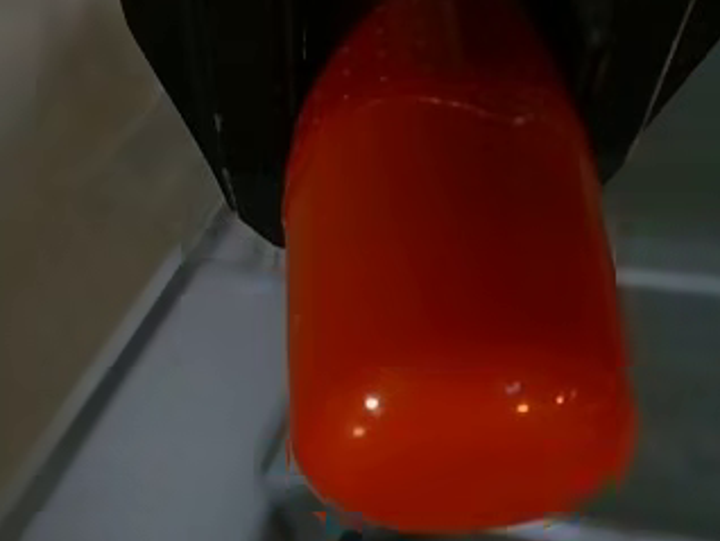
(1) The surface at 551,173 is how far from the camera in meters?
Solution: 0.064 metres
(2) Depth of the surface at 216,89 from the viewer in meters?
Solution: 0.071 metres
(3) From where this photo was taken, how far away is the surface at 528,392 in meters?
Solution: 0.058 metres
(4) What's the straight distance from the surface at 216,89 over to the surface at 573,295 in meters?
Solution: 0.032 metres
(5) At what distance from the camera does the surface at 345,397 appear in meters?
Solution: 0.061 metres
(6) What's the as-the-crow-flies distance from the surface at 345,397 to the surface at 528,392 in meters?
Solution: 0.012 metres
(7) distance the surface at 626,132 and the surface at 551,173
I need it in meters.
Solution: 0.016 metres
